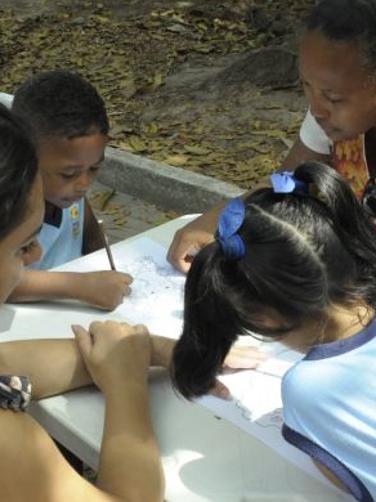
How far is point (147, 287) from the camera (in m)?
1.82
